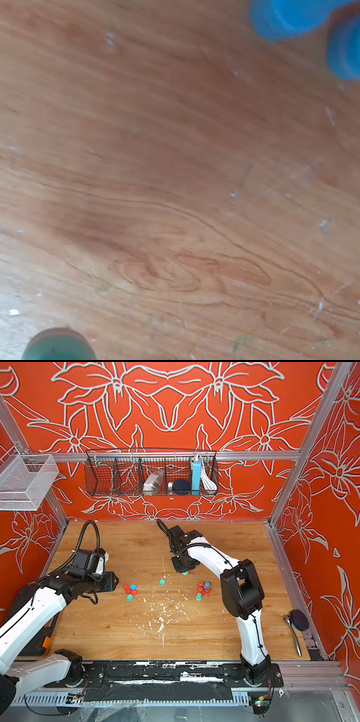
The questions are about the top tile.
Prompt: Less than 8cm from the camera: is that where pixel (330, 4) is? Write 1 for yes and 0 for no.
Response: 0

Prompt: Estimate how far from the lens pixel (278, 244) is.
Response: 19.1cm

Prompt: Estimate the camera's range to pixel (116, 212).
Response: 15.5cm

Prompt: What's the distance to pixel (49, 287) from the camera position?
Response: 14.6cm

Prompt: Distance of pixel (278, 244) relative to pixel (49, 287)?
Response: 11.8cm

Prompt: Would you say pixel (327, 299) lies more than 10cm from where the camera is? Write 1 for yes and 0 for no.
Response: 1

